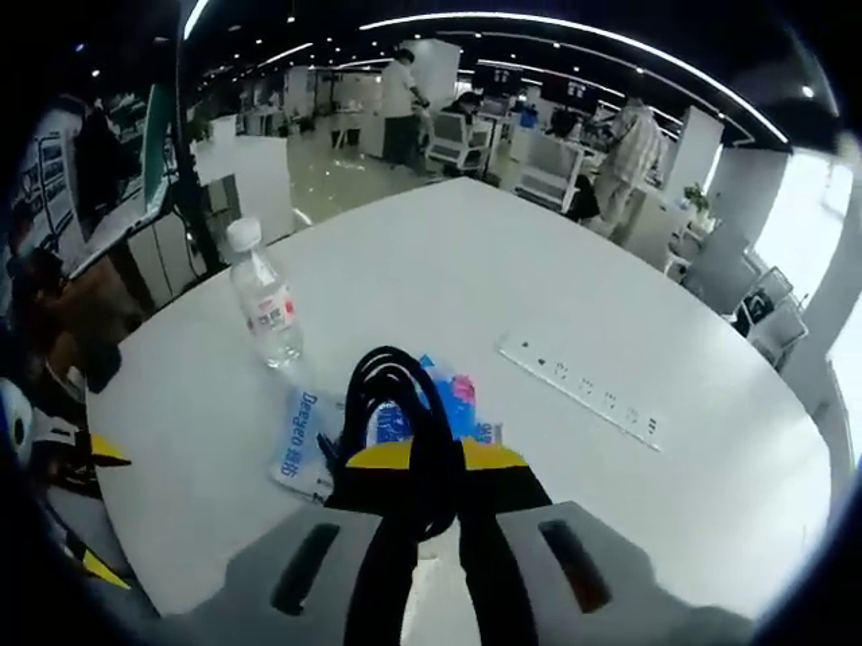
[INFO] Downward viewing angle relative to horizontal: 46 degrees
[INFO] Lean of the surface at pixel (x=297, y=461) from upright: 78 degrees
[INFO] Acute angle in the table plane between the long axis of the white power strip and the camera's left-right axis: 38 degrees
